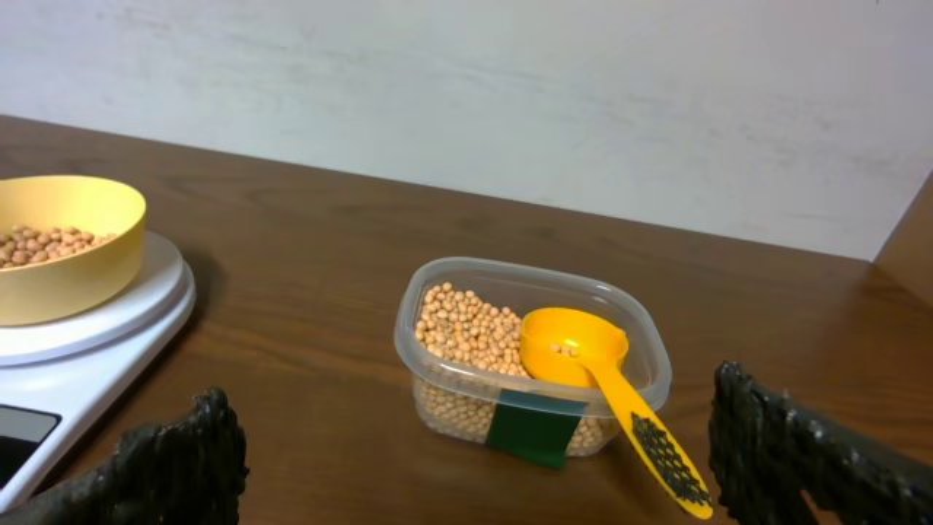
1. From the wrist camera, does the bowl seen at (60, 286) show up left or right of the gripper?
Left
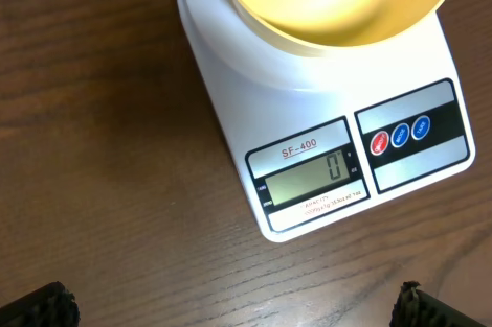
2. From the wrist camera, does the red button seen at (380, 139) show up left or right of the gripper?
Right
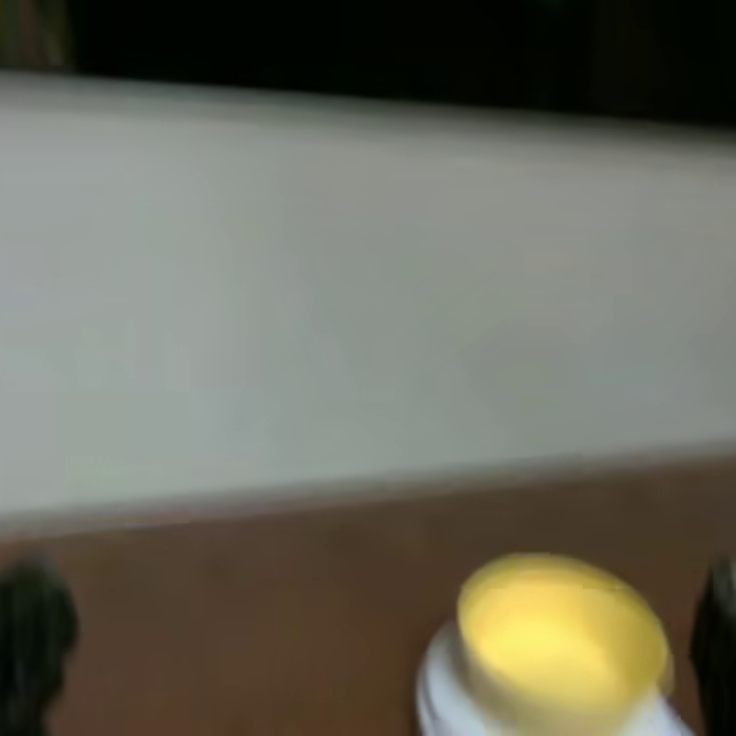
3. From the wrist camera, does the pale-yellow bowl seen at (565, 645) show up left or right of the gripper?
Right
